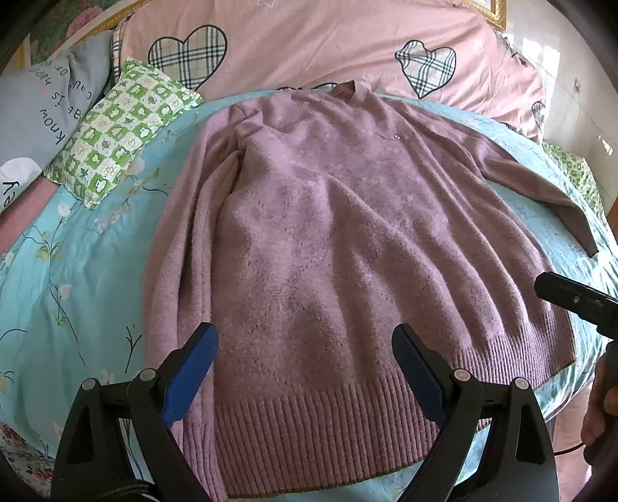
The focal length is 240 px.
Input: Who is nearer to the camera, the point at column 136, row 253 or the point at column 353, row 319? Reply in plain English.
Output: The point at column 353, row 319 is closer.
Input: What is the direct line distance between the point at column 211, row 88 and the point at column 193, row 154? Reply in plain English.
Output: Roughly 0.331m in a straight line.
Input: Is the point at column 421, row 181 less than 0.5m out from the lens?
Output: Yes
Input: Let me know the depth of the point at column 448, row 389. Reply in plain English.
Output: Close to 0.062m.
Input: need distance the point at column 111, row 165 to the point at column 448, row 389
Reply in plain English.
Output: Approximately 0.562m.
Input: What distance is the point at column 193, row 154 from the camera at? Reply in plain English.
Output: About 0.284m.
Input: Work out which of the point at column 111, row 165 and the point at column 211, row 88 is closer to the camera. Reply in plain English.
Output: Pretty sure it's the point at column 111, row 165.
